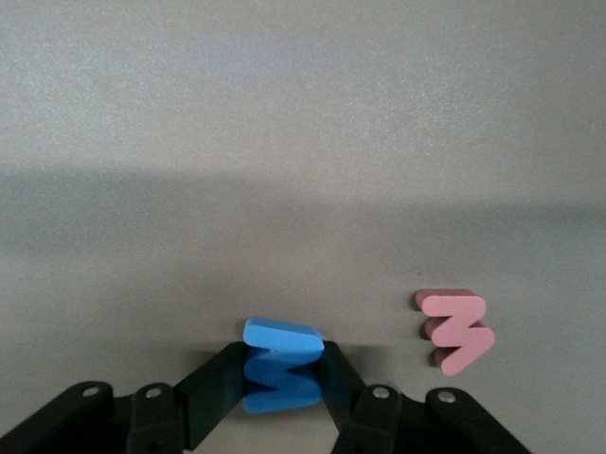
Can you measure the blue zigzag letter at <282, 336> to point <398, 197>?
Approximately 6.8 cm.
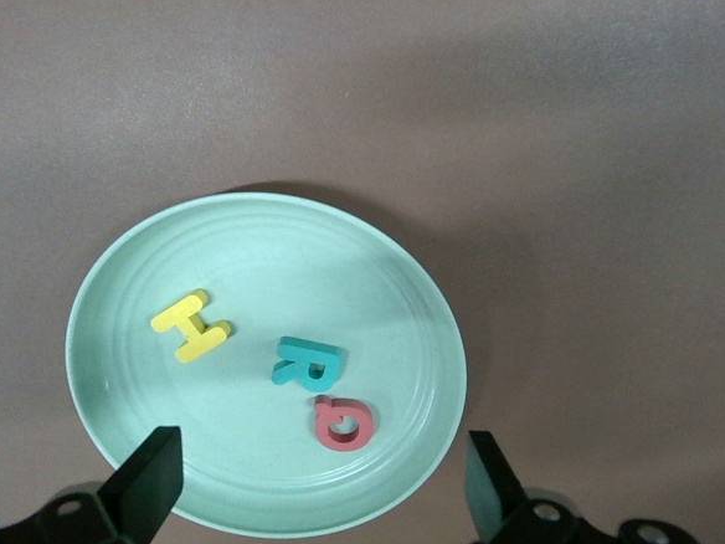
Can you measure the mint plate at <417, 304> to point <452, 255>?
Approximately 3.1 cm.
